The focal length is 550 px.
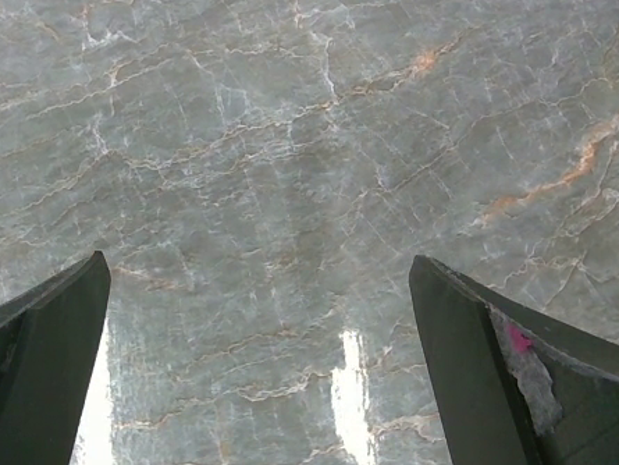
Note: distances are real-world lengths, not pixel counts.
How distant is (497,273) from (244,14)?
0.728 feet

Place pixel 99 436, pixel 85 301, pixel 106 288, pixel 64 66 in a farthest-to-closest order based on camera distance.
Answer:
pixel 64 66
pixel 99 436
pixel 106 288
pixel 85 301

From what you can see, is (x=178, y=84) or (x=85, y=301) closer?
(x=85, y=301)

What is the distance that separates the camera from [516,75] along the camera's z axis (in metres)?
0.343

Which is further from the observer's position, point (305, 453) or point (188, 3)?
point (188, 3)

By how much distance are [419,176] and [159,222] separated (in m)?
0.158

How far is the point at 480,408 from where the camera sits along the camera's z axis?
0.358ft

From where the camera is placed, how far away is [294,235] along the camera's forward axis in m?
0.323

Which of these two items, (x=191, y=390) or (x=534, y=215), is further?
(x=534, y=215)

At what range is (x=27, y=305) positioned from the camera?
0.341 feet

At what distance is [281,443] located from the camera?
0.310 metres

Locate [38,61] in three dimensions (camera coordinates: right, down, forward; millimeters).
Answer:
(-173, -108, 326)

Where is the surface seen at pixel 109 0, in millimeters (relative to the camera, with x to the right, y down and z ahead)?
(-130, -150, 333)

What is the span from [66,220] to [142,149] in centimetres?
6.3

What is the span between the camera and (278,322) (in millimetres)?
317

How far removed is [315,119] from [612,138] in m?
0.182

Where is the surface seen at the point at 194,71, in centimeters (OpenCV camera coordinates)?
(-7.3, -10.1, 33.1)

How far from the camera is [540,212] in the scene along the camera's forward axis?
33.4cm

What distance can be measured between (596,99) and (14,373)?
356mm

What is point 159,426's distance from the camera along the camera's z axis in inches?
12.07

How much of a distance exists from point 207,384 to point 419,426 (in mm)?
120

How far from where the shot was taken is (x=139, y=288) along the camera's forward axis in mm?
314

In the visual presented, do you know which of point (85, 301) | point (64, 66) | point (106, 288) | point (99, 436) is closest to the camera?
point (85, 301)
